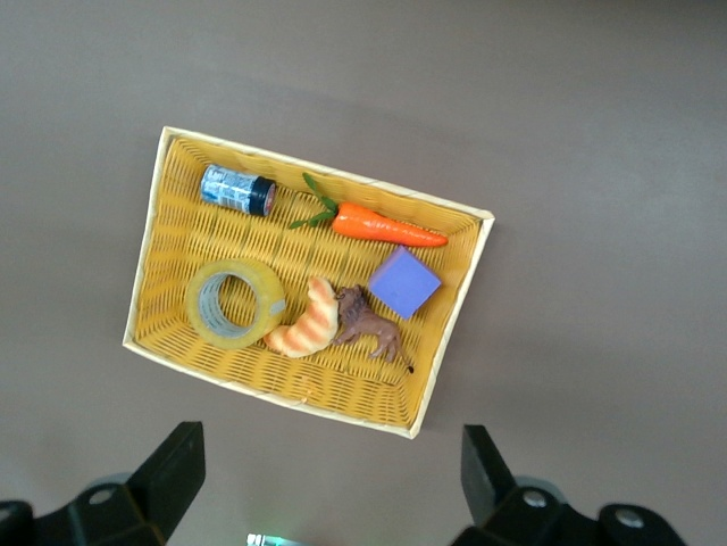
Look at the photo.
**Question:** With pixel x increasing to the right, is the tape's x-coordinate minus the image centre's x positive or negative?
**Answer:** Negative

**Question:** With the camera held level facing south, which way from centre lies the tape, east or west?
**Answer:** East

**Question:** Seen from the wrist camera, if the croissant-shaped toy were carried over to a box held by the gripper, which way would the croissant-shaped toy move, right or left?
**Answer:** Right

